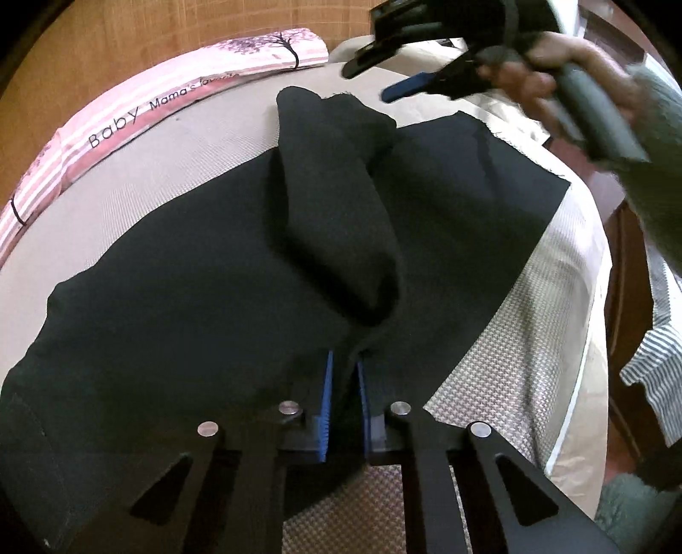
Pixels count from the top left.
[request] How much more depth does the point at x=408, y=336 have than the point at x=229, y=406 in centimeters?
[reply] 2.3
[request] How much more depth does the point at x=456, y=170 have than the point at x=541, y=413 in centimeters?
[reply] 10.3
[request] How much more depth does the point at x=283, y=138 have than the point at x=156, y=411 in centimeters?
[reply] 7.8
